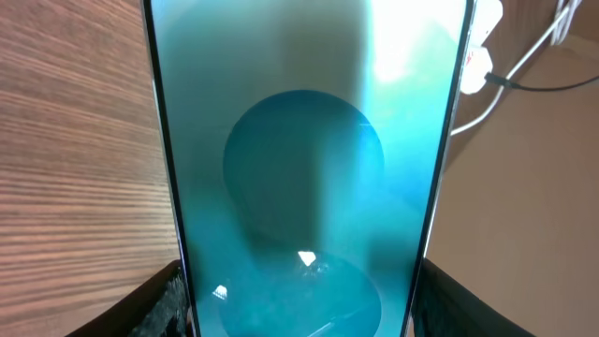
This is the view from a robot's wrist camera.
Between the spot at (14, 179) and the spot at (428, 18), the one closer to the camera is the spot at (428, 18).
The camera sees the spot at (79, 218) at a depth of 209 mm.
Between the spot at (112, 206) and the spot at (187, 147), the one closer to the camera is the spot at (187, 147).
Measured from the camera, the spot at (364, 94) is 72 mm away.
